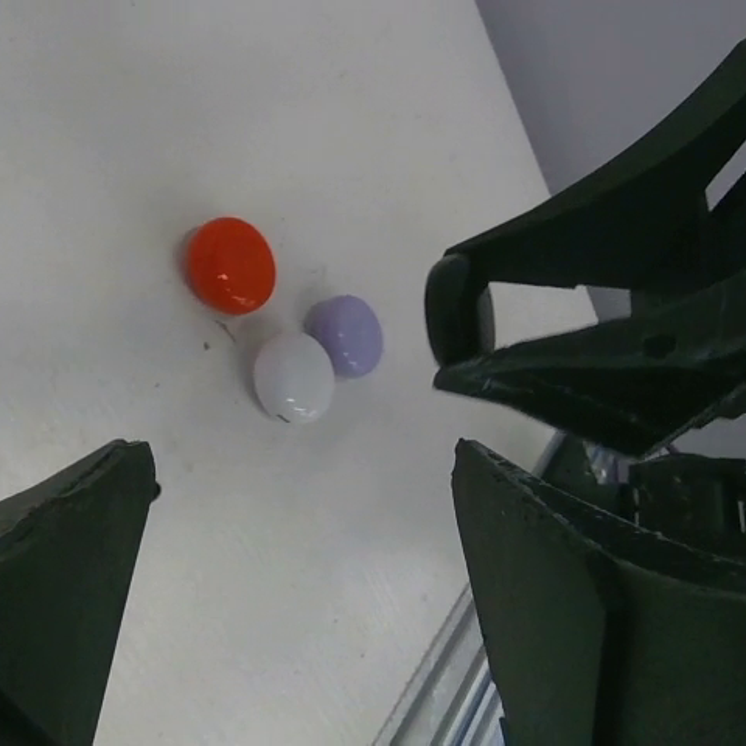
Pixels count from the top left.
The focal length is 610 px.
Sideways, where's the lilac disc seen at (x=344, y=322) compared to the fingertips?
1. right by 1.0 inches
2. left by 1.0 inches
1.

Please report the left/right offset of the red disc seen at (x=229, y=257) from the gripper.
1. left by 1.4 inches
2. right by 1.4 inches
1.

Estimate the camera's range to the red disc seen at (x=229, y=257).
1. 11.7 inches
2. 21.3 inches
1.

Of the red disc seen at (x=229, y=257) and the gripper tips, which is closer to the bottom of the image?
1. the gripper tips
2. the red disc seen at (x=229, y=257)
1.

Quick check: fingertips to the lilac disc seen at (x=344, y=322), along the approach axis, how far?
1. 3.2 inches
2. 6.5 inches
2.

